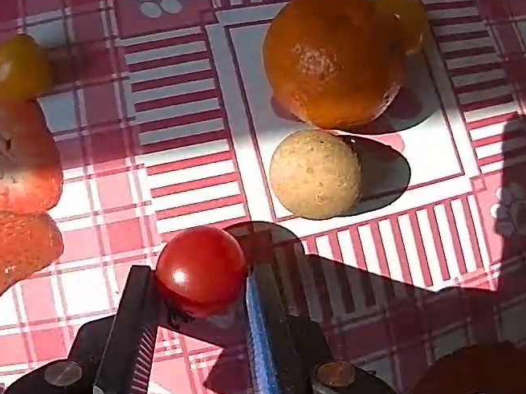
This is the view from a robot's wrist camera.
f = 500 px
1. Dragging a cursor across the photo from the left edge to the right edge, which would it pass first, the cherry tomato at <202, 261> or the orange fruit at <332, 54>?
The cherry tomato
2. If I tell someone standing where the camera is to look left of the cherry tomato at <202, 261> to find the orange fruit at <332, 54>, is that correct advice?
No
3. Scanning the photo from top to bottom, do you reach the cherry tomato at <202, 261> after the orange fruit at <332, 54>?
Yes
